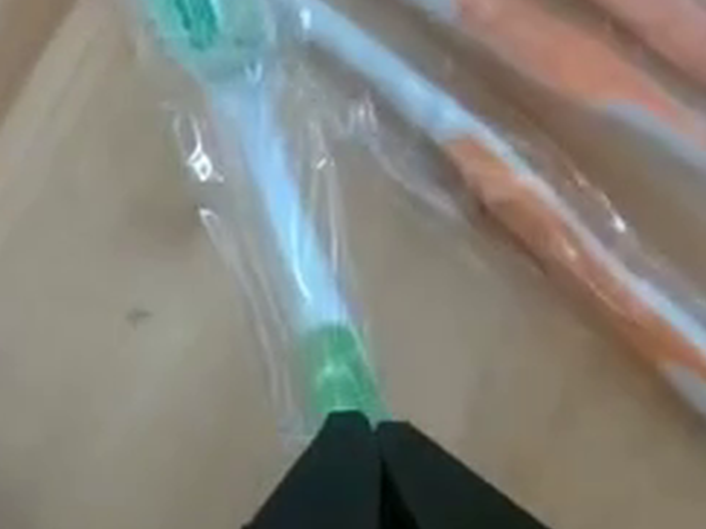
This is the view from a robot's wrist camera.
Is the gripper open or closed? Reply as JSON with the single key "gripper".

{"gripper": "closed"}

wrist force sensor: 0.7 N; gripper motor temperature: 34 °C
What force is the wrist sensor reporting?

The wrist force sensor reads 0.7 N.

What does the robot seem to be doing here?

Picking up a wrapped toothbrush, it seems.

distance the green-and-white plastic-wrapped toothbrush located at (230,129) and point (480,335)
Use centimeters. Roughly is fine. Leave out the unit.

5

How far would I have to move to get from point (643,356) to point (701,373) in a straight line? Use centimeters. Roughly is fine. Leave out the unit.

1

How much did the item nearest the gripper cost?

Can't tell from the photo.

